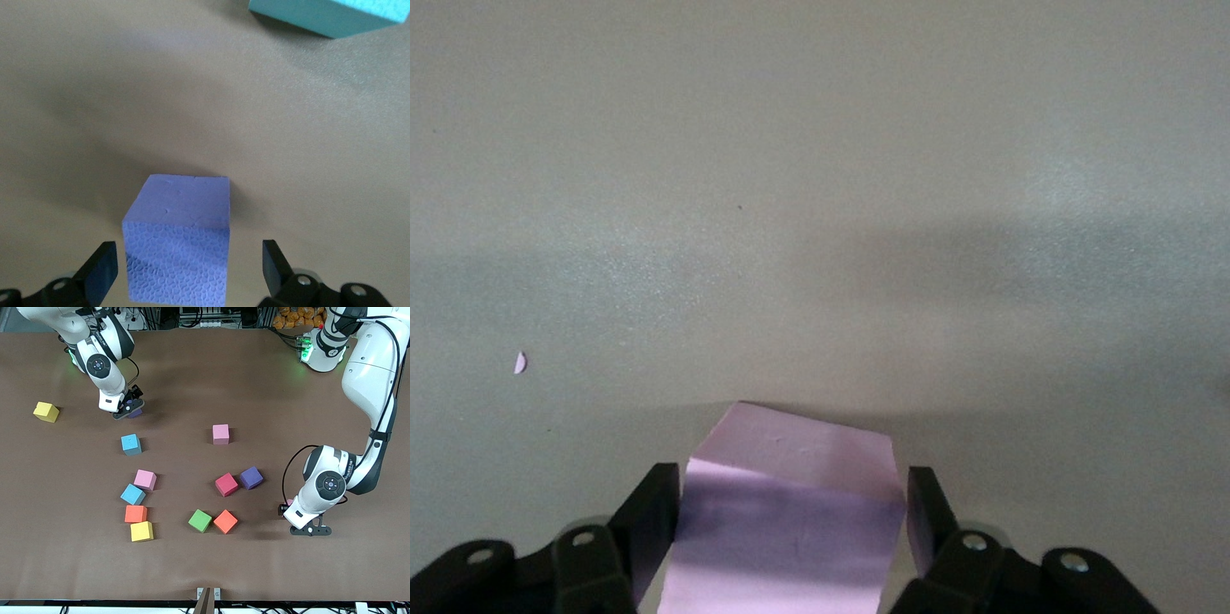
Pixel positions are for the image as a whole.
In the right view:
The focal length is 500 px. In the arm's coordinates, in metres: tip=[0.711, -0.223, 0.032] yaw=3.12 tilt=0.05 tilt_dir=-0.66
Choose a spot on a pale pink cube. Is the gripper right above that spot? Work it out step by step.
Pale pink cube: pixel (787, 525)
Spot straight below the gripper: (792, 499)
Offset right in the image ≈ 0.000 m
Offset up in the image ≈ 0.000 m
Image right, in the arm's axes = (cos(yaw), sin(yaw)) = (cos(3.12), sin(3.12)) = (-1.000, 0.022)
Image up, in the arm's axes = (-sin(yaw), cos(yaw)) = (-0.022, -1.000)
Move = offset right * image right + offset up * image up = 0.000 * (-1.000, 0.022) + 0.000 * (-0.022, -1.000) = (0.000, 0.000) m
Target = tip + move = (0.711, -0.223) + (0.000, 0.000) = (0.711, -0.223) m
Length of the move = sqrt(0.000^2 + 0.000^2) = 0.000 m
Lined up (within 0.02 m)? 0.000 < 0.02, so yes
